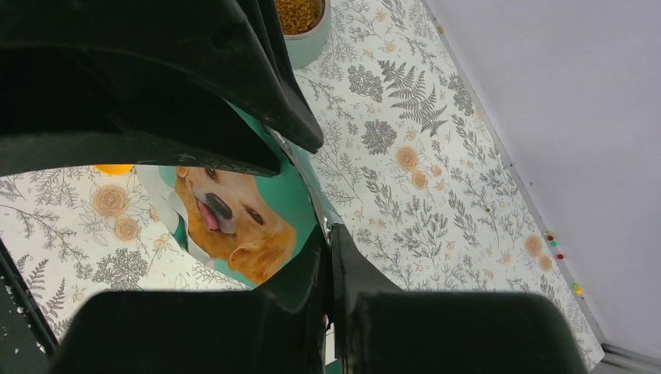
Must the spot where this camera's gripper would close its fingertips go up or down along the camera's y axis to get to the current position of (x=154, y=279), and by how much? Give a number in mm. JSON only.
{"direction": "down", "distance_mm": 93}

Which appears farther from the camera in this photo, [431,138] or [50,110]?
[431,138]

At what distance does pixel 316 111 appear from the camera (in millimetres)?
519

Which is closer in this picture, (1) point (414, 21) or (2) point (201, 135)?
(2) point (201, 135)

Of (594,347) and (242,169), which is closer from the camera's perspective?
(242,169)

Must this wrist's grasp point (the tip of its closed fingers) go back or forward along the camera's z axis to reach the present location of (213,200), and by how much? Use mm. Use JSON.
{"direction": "forward", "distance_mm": 65}

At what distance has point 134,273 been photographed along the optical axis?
0.416 metres

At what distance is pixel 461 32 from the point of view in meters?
0.602

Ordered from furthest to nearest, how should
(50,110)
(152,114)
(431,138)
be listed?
(431,138), (152,114), (50,110)

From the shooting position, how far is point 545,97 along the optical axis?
1.735 ft

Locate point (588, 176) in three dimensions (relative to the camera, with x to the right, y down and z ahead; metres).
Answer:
(0.405, -0.023, 0.530)

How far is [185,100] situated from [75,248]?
40.7 centimetres

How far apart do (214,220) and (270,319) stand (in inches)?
8.02

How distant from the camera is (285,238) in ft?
0.619

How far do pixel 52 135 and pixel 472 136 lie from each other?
0.622 metres

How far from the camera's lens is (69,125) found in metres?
0.072

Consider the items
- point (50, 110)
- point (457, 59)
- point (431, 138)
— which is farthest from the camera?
point (457, 59)

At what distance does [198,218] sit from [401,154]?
1.268 feet

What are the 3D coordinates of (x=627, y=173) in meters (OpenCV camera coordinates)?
(0.423, -0.025, 0.480)

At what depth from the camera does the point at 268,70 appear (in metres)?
0.091

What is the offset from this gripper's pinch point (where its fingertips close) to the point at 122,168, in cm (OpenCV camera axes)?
(-24.2, -4.4, 23.6)

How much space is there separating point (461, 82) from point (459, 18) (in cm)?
10.9

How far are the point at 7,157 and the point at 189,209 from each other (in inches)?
6.83

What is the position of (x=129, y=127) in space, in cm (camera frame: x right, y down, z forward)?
(-5.1, -1.6, 8.3)

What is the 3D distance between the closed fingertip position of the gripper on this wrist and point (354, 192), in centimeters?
37.2

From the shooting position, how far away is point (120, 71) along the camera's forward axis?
86mm

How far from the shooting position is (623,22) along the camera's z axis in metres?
0.404
